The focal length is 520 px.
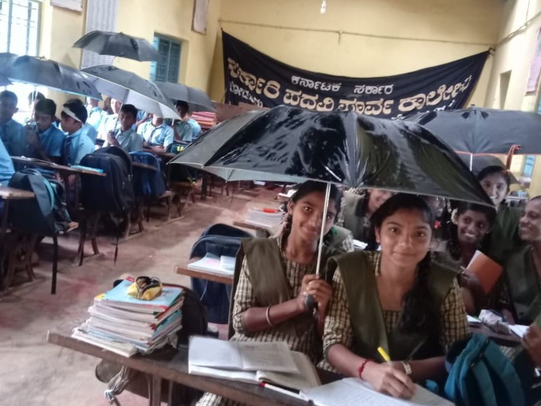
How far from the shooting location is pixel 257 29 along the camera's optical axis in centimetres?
1143

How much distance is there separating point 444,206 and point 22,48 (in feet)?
18.2

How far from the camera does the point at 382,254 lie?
1794 millimetres

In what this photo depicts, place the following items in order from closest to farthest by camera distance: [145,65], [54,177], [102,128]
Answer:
[54,177] → [102,128] → [145,65]

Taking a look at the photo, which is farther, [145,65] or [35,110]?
[145,65]

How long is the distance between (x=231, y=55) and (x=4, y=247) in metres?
8.61

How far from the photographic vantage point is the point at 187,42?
10.2m

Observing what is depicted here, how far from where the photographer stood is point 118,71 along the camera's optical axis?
5.03m

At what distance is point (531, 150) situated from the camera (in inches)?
115

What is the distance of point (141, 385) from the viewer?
171cm

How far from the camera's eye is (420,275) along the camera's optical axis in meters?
1.76

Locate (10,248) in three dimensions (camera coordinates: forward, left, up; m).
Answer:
(3.65, 1.88, -0.33)

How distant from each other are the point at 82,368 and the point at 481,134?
2586 mm

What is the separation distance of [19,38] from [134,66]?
2397 mm

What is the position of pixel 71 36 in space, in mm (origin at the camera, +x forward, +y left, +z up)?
(6825, 2674, 2230)

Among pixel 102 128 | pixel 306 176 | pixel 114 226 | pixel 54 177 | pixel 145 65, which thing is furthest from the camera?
pixel 145 65

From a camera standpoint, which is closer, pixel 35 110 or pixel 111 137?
pixel 35 110

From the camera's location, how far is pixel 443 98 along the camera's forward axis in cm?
1088

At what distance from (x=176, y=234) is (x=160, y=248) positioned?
0.66m

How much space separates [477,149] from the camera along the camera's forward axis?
2966mm

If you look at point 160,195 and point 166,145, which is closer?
point 160,195

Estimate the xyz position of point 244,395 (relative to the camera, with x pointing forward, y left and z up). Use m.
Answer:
(1.39, 0.07, -0.52)

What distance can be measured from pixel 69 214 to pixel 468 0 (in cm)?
943
